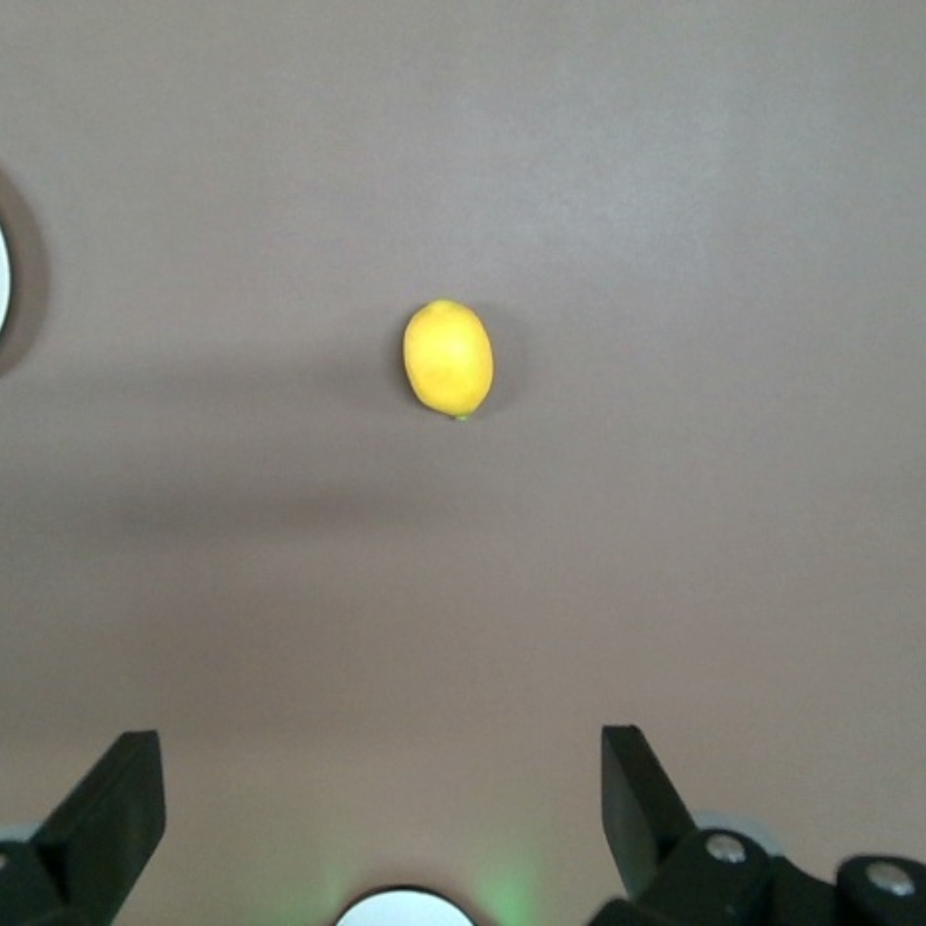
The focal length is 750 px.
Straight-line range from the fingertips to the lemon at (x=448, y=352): 0.388m.
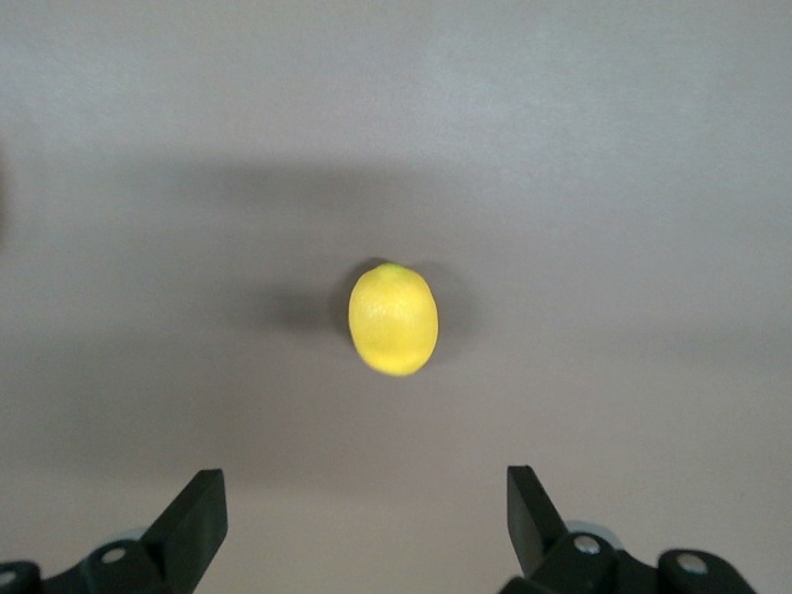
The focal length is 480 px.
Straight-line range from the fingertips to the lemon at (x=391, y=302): 0.161m.
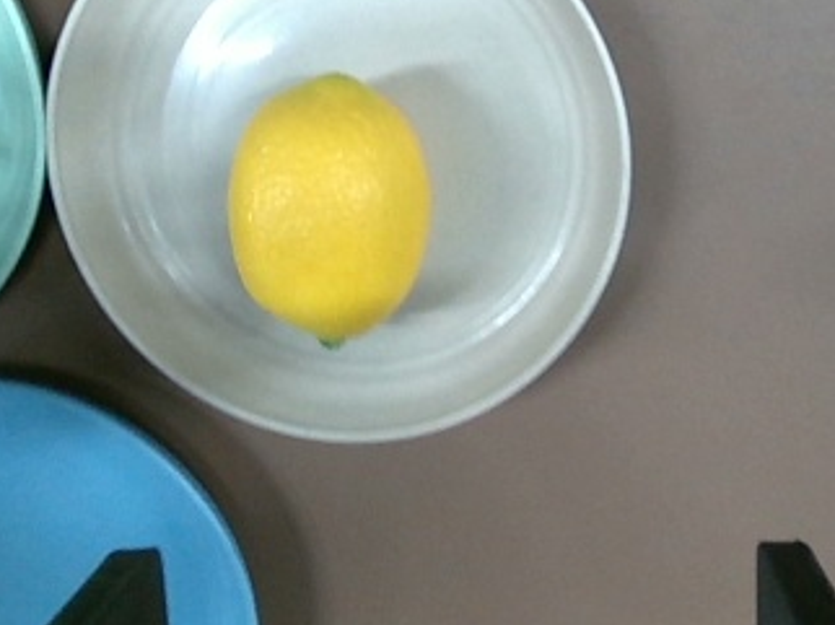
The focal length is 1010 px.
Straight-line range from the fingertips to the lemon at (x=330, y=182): 0.150m.
